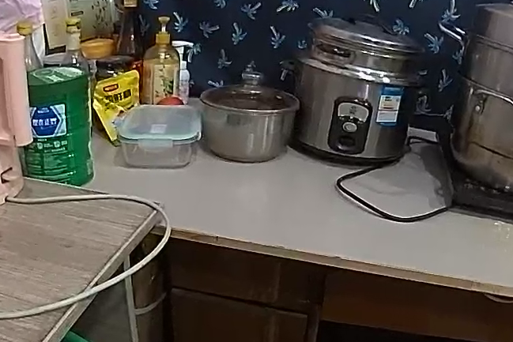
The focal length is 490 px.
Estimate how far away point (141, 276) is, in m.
0.812
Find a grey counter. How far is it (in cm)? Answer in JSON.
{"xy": [320, 229], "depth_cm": 71.6}
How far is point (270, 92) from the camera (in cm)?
88.0
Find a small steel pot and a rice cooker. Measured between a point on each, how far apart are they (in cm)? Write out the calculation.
Small steel pot: at (250, 122), depth ≈ 85.5 cm
Rice cooker: at (356, 100), depth ≈ 85.9 cm
Offset in the image plane ≈ 19.5 cm
Depth offset = 85.9 - 85.5 = 0.4 cm
Total distance = √(offset in the image plane² + depth offset²) = √(19.5² + 0.4²) = 19.5 cm
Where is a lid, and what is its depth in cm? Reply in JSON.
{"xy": [158, 136], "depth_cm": 77.7}
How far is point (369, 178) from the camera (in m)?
0.904
